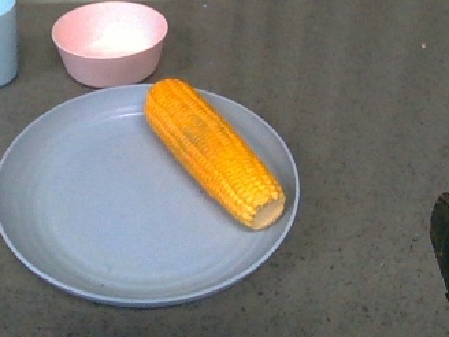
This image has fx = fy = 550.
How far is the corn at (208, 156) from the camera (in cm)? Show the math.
Actual size ≈ 4.8 cm
Edges: (190, 174), (236, 131)
Size in pixels = √((236 − 190)² + (174 − 131)²) = 63 px
Distance from the camera = focal length × actual size / size in pixels = 550 × 4.8 / 63 = 41.9 cm
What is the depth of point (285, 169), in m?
0.418
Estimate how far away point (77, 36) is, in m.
0.605
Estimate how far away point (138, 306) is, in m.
0.334
